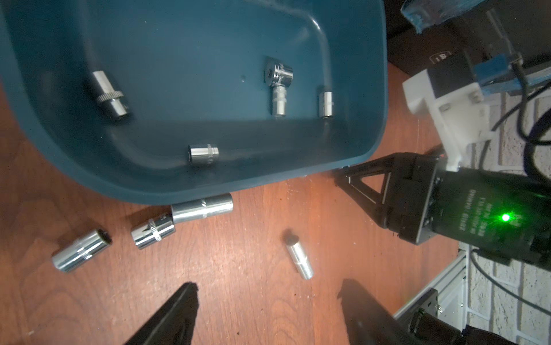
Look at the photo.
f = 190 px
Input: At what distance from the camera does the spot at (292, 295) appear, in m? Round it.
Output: The camera is 0.23 meters from the spot at (292, 295).
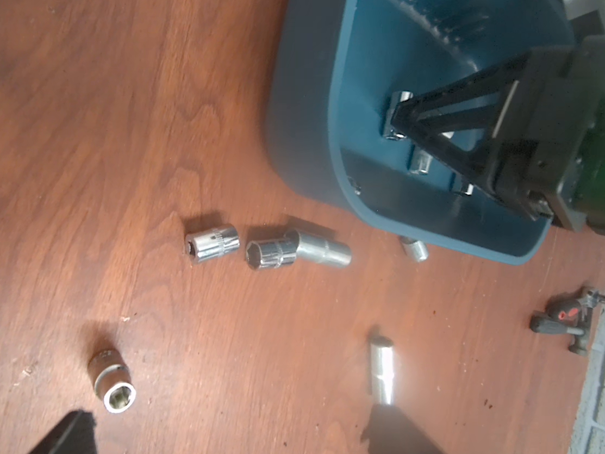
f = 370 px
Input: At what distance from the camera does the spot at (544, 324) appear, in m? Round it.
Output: The camera is 0.52 meters from the spot at (544, 324).
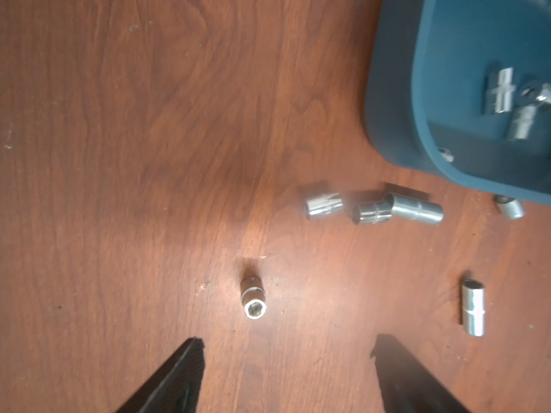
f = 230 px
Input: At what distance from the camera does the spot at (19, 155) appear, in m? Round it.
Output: The camera is 0.14 meters from the spot at (19, 155).
